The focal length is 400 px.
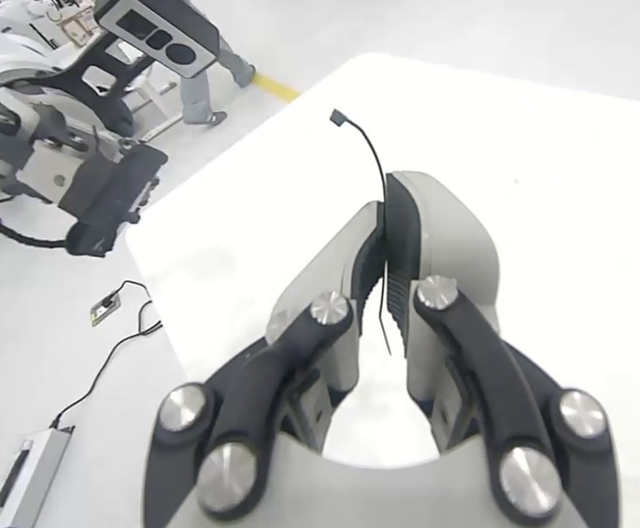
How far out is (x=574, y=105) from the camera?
445 mm

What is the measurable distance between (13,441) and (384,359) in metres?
1.67

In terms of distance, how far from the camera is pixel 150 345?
157.6 cm

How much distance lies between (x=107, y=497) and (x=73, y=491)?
13.3 cm

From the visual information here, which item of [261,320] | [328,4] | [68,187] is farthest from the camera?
[328,4]

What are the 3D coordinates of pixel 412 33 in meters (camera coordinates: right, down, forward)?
(0.566, -1.417, 2.169)

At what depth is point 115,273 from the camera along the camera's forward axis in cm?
196.6

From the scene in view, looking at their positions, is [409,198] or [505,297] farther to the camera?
[505,297]

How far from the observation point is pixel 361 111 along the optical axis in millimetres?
653

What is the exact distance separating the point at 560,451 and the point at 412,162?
19.62 inches

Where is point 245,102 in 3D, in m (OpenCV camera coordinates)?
(-0.477, -1.074, 2.565)

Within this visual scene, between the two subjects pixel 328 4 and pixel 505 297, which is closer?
pixel 505 297

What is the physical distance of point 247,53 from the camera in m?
3.10

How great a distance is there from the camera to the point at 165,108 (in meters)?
2.78

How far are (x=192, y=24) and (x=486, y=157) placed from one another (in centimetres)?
36.8

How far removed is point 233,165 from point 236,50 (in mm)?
3037

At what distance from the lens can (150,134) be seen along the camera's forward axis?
280.2 centimetres

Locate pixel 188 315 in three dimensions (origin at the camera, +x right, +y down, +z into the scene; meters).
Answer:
(-0.158, 0.057, 0.546)

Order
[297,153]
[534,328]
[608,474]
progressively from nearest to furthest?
[608,474]
[534,328]
[297,153]

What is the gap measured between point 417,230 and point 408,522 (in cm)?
5.6

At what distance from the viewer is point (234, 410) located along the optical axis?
0.07 m

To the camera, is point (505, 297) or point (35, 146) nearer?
point (35, 146)

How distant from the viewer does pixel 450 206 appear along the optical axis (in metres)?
0.09
